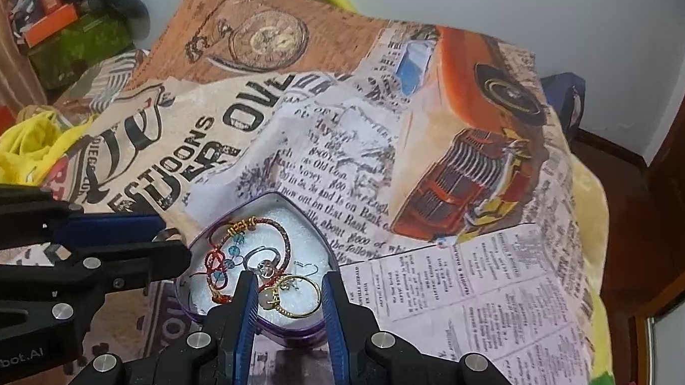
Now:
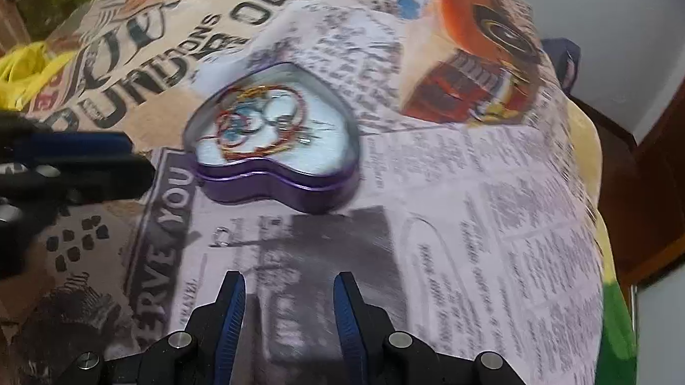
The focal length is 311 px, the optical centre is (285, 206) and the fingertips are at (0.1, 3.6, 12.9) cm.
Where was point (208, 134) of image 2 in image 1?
[199, 270]
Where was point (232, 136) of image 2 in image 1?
[221, 277]
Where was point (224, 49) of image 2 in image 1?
[215, 164]
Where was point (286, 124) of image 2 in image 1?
[269, 270]
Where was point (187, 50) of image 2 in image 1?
[182, 159]
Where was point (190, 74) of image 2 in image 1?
[183, 196]
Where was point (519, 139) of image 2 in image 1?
[513, 244]
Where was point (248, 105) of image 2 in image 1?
[235, 241]
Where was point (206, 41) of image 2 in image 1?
[199, 150]
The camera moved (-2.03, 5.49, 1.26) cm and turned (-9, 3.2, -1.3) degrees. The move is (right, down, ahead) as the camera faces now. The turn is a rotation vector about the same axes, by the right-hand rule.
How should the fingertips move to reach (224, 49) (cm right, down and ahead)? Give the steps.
Match in image 1: (215, 164)
Lens distortion: too large to triangulate
Estimated depth ≈ 22.8 cm
Right of the camera ≈ -5.0 cm
Down from the camera ≈ -12.8 cm
Offset = (right, down, depth) − fingertips = (-5.0, -12.8, 22.8) − (0.1, 3.6, 12.9) = (-5.1, -16.4, 9.9) cm
Is that point where the fingertips would close? no
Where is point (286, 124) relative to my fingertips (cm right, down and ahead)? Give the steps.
Match in image 1: (269, 270)
Lens distortion: small
Corrected for the turn = (269, 270) rotated by (9, -3.2, 1.3) degrees = (251, 220)
Parallax in y = 220 − 124 = 96 px
Pixels from centre = 220 − 206 = 14 px
Depth = (focal length × move down − pixels from centre × move ahead) / parallax = (311 × 5.49 − 14 × 1.26) / 96 = (1707.39 − 17.64) / 96 = 1689.75 / 96 = 17.6 cm
Right of the camera = (x − centre x) × depth / focal length = (286 − 285) × 17.6 / 311 = 0.1 cm
Down from the camera = (y − centre y) × depth / focal length = (124 − 206) × 17.6 / 311 = -4.6 cm
Offset = (right, down, depth) − fingertips = (0.1, -4.6, 17.6) − (0.1, 3.6, 12.9) = (0.0, -8.2, 4.7) cm
Is that point where the fingertips would close? no
